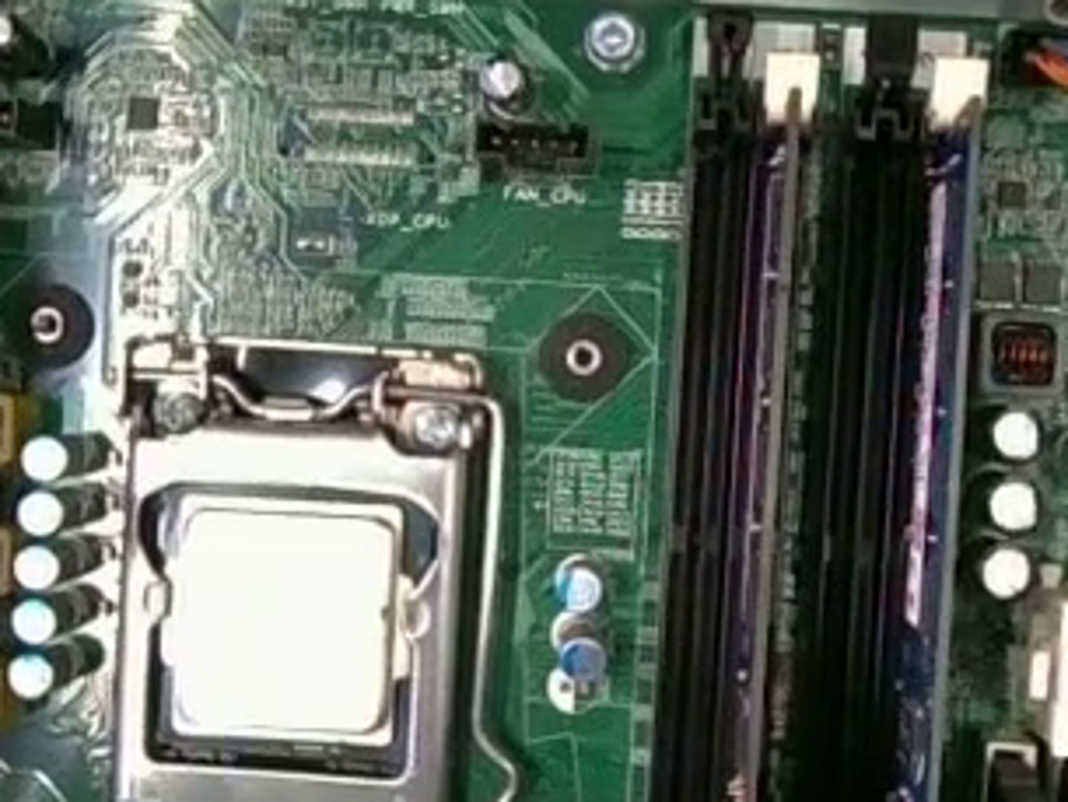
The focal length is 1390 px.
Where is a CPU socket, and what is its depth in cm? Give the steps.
Position in the image: (299, 516)
Edges: (120, 599), (473, 611)
Span in pixels = √((473 − 120)² + (611 − 599)²) = 353 px
Actual span ≈ 4.8 cm
Distance = focal length × actual span / span in pixels = 1390 × 4.8 / 353 = 18.9 cm
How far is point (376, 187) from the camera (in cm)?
19.2
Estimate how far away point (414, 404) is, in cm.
19.0
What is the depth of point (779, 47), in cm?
18.9
